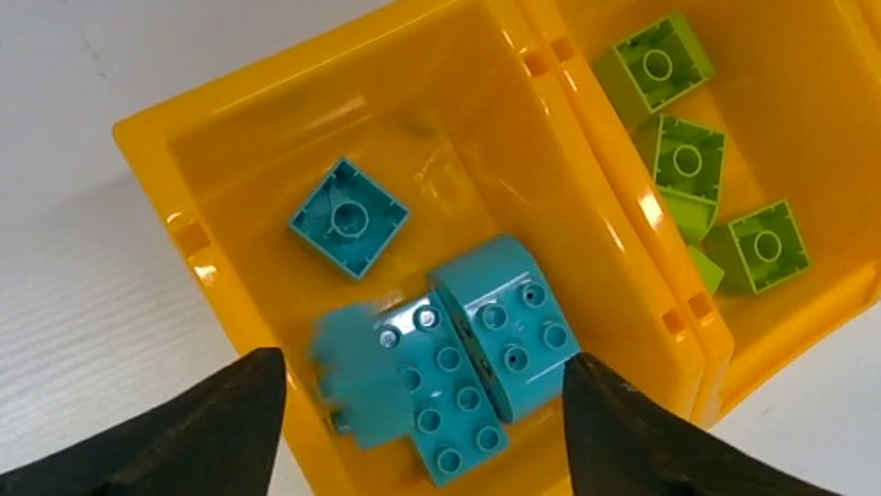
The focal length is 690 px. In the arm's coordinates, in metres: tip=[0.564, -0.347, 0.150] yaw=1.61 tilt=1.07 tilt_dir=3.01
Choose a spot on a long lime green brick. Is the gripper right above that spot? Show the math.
Long lime green brick: pixel (660, 62)
Spot straight below the gripper: (356, 375)
Gap right in the image ≈ 0.122 m
Gap up in the image ≈ 0.127 m
Image right, in the arm's axes = (cos(yaw), sin(yaw)) = (cos(1.61), sin(1.61)) = (-0.039, 0.999)
Image up, in the arm's axes = (-sin(yaw), cos(yaw)) = (-0.999, -0.039)
Move = gap right · image right + gap up · image up = 0.122 · (-0.039, 0.999) + 0.127 · (-0.999, -0.039) = (-0.132, 0.117) m
Target = tip + move = (0.564, -0.347) + (-0.132, 0.117) = (0.432, -0.230) m
Length of the move = √((-0.132)² + 0.117²) = 0.176 m
Lined up (within 0.02 m)? 0.176 ≥ 0.02, so no
